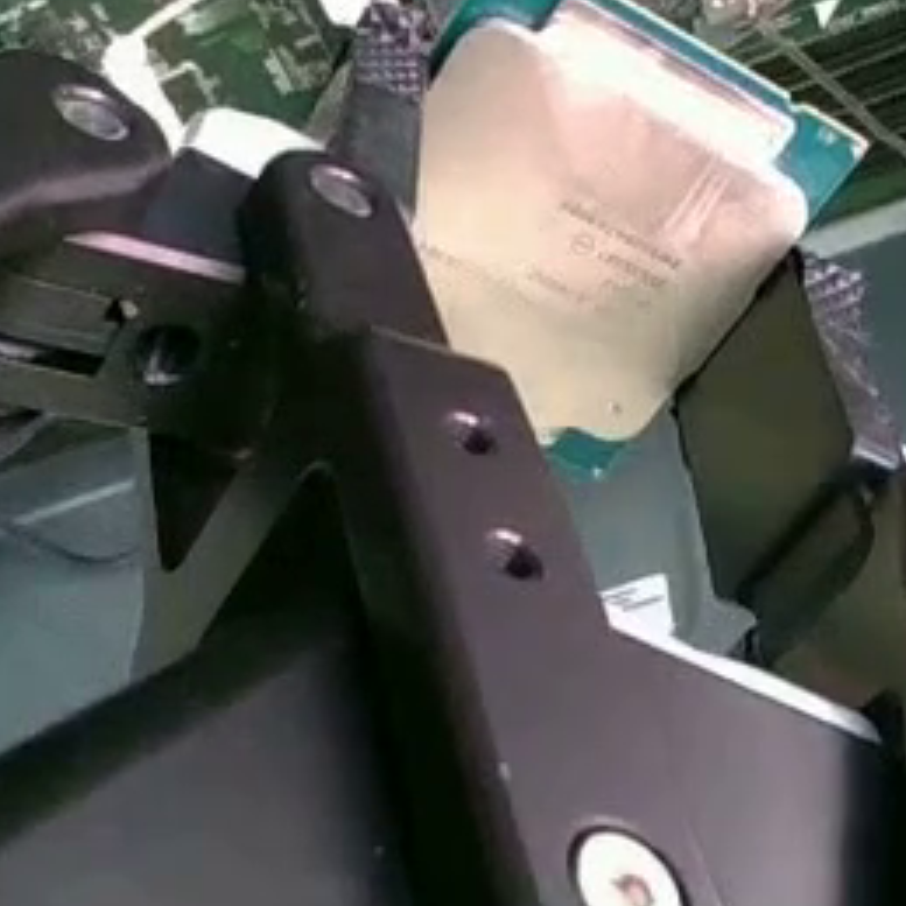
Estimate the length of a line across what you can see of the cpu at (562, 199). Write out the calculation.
Actual size ≈ 3.9 cm
Edges: (422, 114), (742, 308)
Apparent size = √((742 - 422)² + (308 - 114)²) = 374 px
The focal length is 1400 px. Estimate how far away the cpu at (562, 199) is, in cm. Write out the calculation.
Depth = focal length · actual size / apparent size = 1400 · 3.9 / 374 = 14.6 cm
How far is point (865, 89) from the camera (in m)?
0.323
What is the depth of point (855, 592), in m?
0.115
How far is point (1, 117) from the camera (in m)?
0.099
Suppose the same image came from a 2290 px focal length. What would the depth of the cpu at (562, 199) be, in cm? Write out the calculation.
Depth = focal length · actual size / apparent size = 2290 · 3.9 / 374 = 23.9 cm
